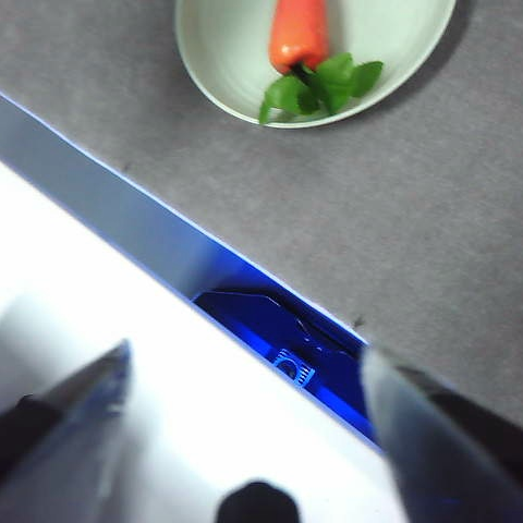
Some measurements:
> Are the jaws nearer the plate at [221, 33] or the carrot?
The carrot is closer.
